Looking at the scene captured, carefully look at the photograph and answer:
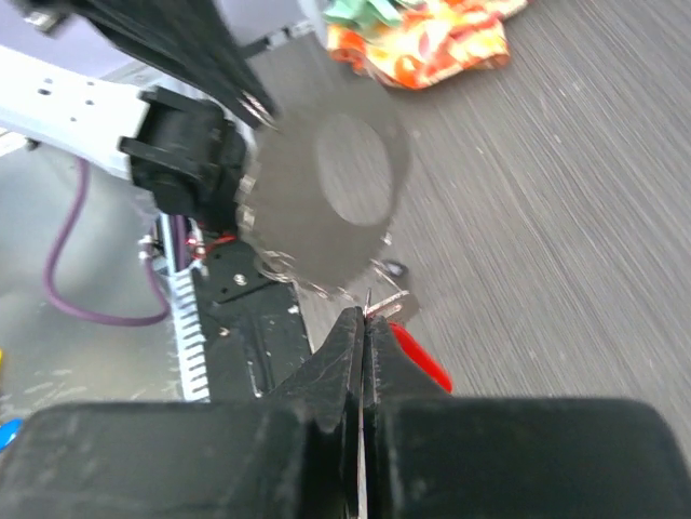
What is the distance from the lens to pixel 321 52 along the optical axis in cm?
57.3

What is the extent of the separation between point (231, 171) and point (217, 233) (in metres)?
0.072

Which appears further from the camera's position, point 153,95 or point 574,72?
point 574,72

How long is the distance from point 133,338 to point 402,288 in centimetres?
27.9

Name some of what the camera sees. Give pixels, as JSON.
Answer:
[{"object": "key", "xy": [420, 358]}]

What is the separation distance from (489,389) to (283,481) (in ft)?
1.187

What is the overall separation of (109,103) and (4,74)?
0.229 feet

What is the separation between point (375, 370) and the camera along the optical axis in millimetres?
94

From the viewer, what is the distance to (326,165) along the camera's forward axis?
1.645ft

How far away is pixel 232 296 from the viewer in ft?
1.517

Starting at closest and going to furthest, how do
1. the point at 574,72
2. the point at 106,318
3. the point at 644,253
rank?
the point at 644,253 → the point at 574,72 → the point at 106,318

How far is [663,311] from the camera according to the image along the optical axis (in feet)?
1.139

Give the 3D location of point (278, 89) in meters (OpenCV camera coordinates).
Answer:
(-0.080, -0.205, 0.571)

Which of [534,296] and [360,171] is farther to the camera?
[360,171]

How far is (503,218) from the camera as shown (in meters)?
0.417

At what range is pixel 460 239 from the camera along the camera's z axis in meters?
0.422

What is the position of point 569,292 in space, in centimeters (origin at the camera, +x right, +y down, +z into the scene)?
(18.6, 2.7, 37.5)

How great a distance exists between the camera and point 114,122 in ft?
1.228
